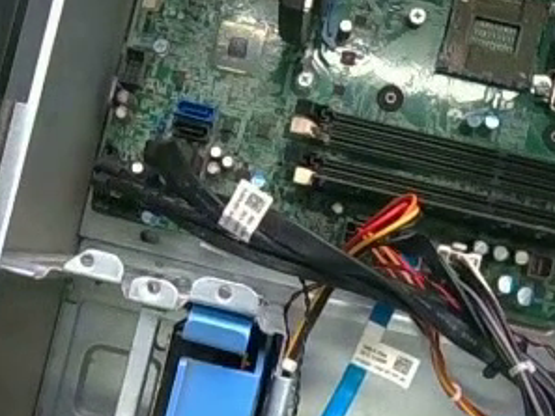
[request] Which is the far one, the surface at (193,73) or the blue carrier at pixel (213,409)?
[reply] surface at (193,73)
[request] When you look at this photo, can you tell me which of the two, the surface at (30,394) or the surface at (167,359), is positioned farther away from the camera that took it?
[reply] surface at (30,394)
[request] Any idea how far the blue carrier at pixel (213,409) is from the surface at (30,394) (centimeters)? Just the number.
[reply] 16.6
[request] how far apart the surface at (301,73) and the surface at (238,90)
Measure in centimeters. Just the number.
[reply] 2.9
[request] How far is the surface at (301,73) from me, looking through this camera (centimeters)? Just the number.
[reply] 33.5
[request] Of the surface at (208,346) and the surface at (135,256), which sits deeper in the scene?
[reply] surface at (135,256)
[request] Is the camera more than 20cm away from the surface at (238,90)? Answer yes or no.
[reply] Yes
